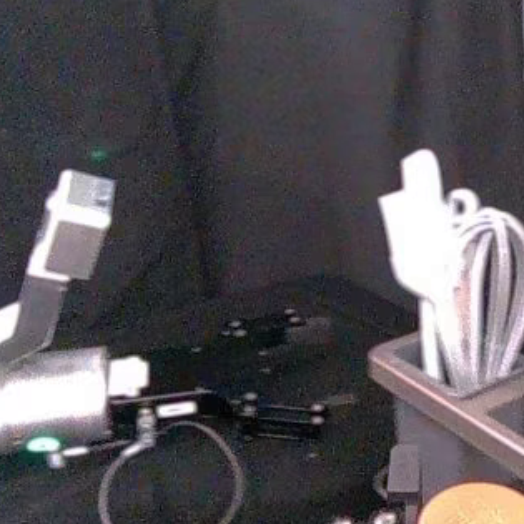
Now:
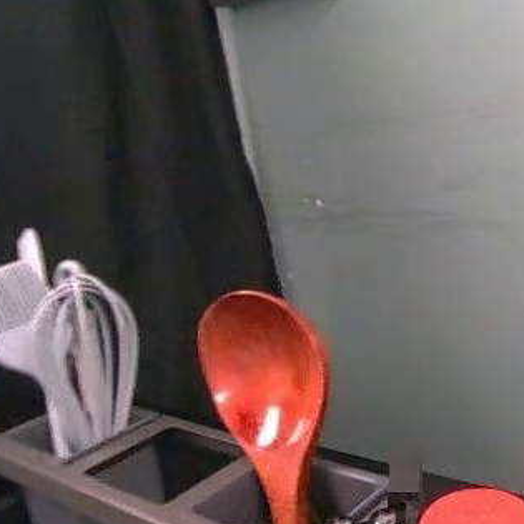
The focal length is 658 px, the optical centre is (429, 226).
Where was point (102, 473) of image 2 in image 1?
[499, 417]
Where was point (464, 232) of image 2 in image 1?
out of view
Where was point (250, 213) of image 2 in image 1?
[522, 142]
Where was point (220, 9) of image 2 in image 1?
out of view
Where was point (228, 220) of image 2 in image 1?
[500, 146]
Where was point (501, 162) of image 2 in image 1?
out of view
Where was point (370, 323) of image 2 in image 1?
out of view
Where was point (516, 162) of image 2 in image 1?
out of view
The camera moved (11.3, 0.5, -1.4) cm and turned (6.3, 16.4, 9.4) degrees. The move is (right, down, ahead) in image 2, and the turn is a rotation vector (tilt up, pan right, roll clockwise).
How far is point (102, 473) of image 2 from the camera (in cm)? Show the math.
Match in image 1: (499, 417)
Lens distortion: small
Without the rotation = (499, 417) rotated by (-6.3, -16.4, -9.4) degrees = (347, 500)
Disparity in x = 347 - 102 = 245 px
Pixels from centre = 347 - 429 = -82 px
Depth = (focal length * move right - pixels from centre * move ahead) / disparity = (658 * 11.3 - (-82) * (-1.4)) / 245 = (7435.4 - 114.8) / 245 = 7320.6 / 245 = 29.9 cm
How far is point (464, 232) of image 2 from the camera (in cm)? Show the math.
Match in image 1: out of view, so can't triangulate
Estimated depth ≈ 82.2 cm
